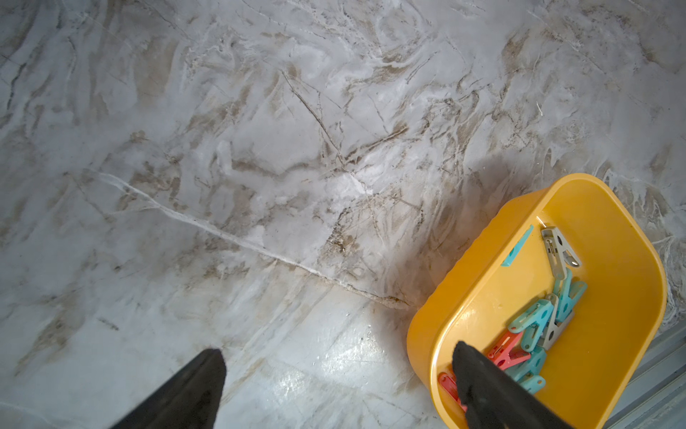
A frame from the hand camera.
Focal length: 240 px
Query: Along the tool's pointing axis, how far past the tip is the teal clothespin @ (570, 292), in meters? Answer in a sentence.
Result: The teal clothespin @ (570, 292) is 0.150 m ahead.
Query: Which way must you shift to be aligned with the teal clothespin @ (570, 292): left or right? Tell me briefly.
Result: Right, as far as I can tell.
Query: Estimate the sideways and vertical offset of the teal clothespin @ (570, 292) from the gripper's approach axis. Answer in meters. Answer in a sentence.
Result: Shift 0.267 m right and 0.107 m down.
